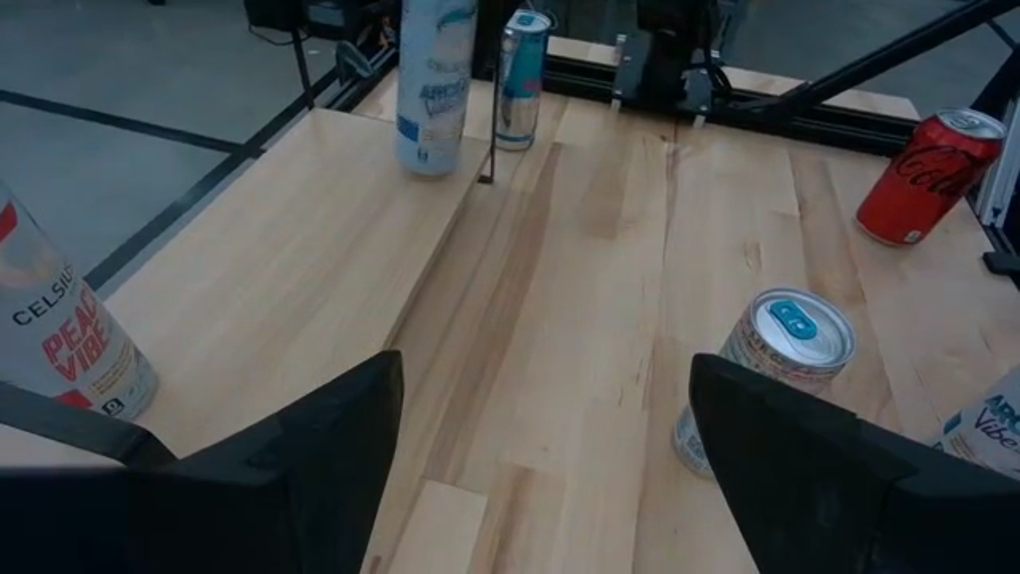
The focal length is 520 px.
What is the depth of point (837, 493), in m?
0.068
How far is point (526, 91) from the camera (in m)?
0.548
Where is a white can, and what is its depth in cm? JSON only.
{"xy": [434, 80], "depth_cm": 39.8}
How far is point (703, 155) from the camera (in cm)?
62.1
